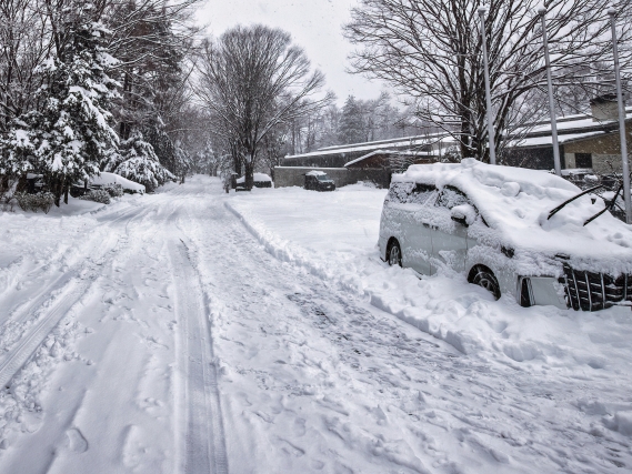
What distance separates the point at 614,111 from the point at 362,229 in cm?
1661

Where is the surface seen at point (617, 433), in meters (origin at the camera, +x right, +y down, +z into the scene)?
(2.06, 1.34, 2.67)

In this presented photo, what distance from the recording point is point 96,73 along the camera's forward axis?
1737 centimetres

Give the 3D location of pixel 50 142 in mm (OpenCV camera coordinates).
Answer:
(-10622, -3781, 16068)

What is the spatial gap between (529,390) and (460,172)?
3901 mm

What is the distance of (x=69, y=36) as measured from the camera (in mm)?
17279

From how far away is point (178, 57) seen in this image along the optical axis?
2061 centimetres

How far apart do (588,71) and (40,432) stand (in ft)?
54.3

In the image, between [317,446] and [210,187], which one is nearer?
[317,446]

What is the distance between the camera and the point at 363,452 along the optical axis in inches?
97.6

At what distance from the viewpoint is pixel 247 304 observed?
5.45 m

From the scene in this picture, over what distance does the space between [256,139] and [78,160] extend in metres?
16.6

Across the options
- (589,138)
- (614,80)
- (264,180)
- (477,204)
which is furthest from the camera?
(264,180)

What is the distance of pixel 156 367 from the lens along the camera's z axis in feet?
11.7

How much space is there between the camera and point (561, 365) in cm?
364

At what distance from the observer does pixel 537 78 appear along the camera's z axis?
1347 centimetres

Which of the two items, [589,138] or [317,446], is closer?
[317,446]

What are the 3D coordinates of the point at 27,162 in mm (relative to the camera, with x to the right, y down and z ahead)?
(-11249, -2901, 15658)

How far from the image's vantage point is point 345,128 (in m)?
74.3

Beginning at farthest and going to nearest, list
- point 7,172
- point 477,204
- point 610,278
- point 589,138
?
point 589,138 > point 7,172 > point 477,204 > point 610,278

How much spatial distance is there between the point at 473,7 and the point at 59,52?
1684 cm

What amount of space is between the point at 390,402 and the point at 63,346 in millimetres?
3282

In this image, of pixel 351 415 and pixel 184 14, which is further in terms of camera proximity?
pixel 184 14
